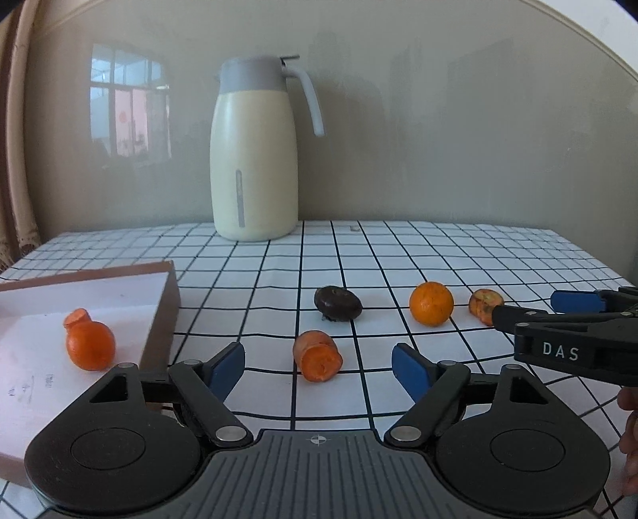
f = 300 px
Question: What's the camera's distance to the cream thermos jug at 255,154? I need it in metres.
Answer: Roughly 0.364 m from the viewpoint.

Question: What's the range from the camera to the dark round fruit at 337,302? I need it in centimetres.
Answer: 24.5 cm or so.

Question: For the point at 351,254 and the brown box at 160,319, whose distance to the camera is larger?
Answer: The point at 351,254 is farther.

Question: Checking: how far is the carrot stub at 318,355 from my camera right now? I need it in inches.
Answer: It's 7.3 in away.

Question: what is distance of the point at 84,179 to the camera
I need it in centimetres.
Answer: Close to 46.6 cm.

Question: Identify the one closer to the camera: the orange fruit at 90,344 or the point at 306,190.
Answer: the orange fruit at 90,344

